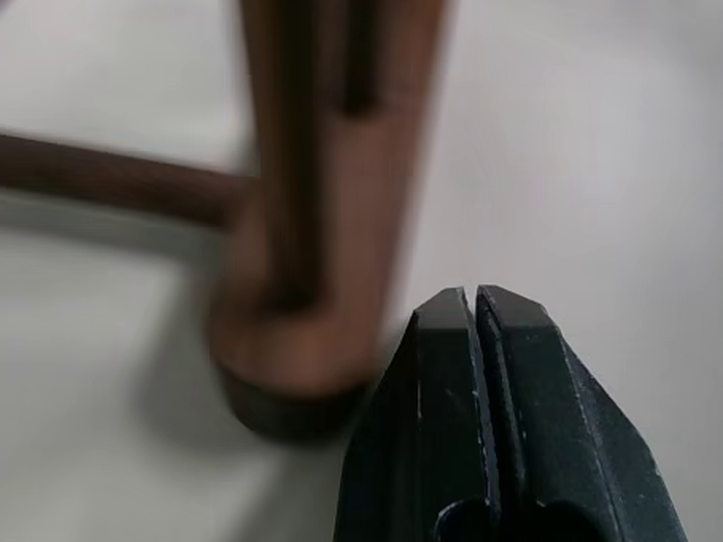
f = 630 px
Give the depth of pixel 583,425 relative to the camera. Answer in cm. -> 6cm
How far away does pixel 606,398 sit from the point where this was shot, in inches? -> 3in
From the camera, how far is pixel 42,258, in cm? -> 10cm
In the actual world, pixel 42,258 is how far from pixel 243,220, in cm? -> 4cm
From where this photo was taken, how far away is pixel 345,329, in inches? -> 3in
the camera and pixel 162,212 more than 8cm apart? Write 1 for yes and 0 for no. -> 1
